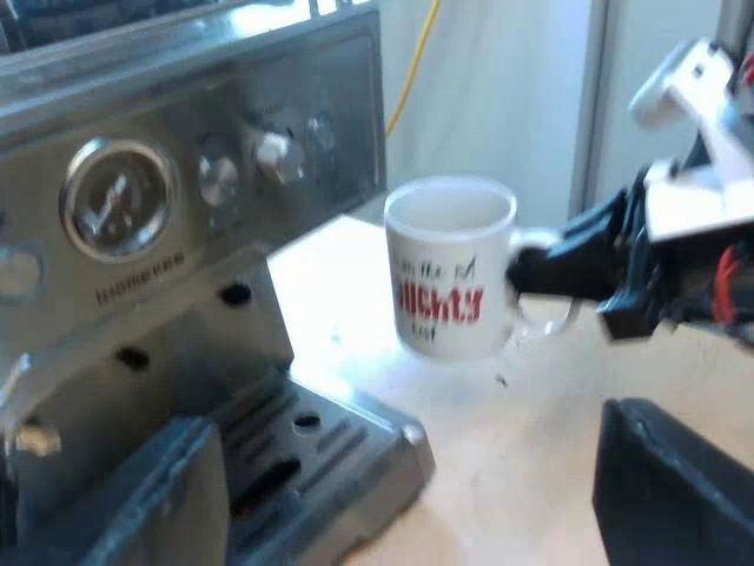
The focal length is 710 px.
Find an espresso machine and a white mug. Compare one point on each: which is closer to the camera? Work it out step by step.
Espresso machine: pixel (182, 136), depth ≈ 26.6 cm
White mug: pixel (454, 236), depth ≈ 39.5 cm
Comparison: 26.6 < 39.5
Answer: espresso machine
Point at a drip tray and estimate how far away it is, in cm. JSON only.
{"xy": [323, 471], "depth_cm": 43.9}
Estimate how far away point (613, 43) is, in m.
1.21
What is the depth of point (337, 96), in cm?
32.6
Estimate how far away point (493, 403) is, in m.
0.57
